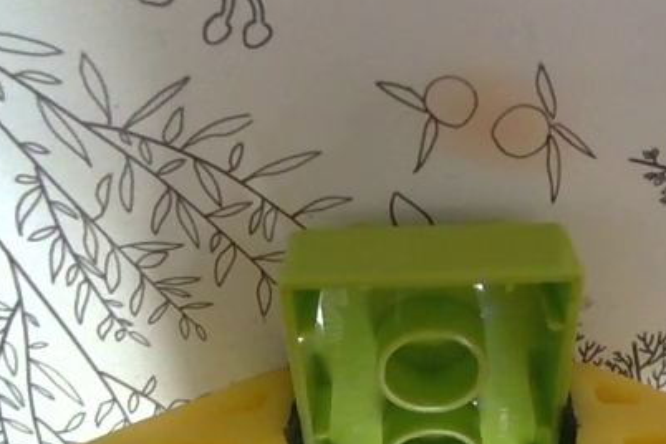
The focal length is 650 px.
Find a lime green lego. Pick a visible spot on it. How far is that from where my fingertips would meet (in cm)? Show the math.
Where the fingertips would meet: pixel (430, 396), depth ≈ 9.4 cm
Lime green lego: pixel (433, 333), depth ≈ 7.3 cm
Forward = object depth − fingertip depth = 7.3 − 9.4 = -2.1 cm
Right of the fingertips ≈ 0.0 cm
Down from the fingertips ≈ -1.5 cm
Straight-line distance = √(forward² + right² + down²) = √((-2.1)² + 0.0² + (-1.5)²) = 2.6 cm
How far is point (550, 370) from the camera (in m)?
0.077
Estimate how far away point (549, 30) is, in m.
0.069
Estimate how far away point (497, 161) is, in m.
0.076
